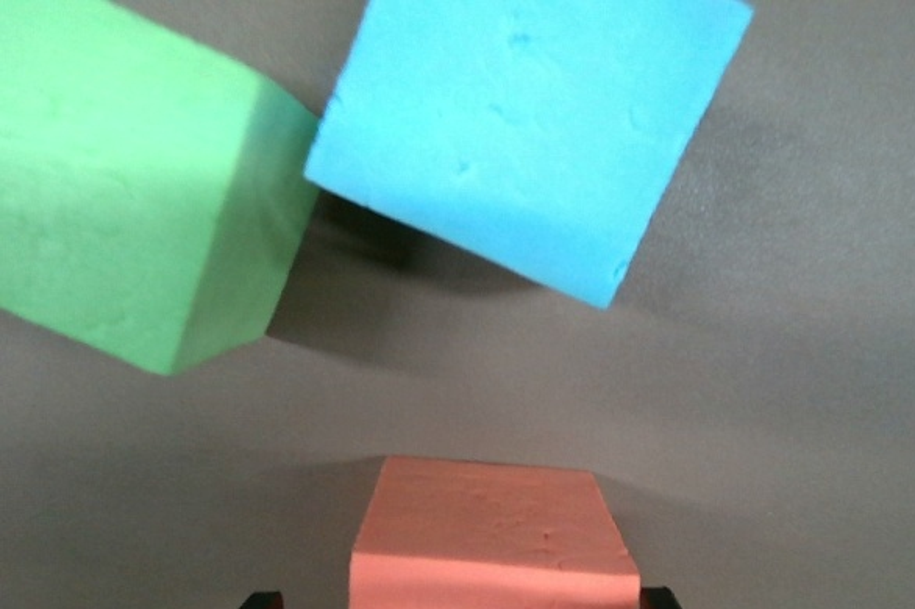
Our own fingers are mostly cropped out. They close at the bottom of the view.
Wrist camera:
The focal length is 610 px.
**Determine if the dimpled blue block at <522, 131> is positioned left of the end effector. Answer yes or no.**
No

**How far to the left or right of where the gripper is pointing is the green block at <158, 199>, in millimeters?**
I'd say 52 millimeters to the left.

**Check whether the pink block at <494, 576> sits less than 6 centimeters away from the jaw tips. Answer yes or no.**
Yes

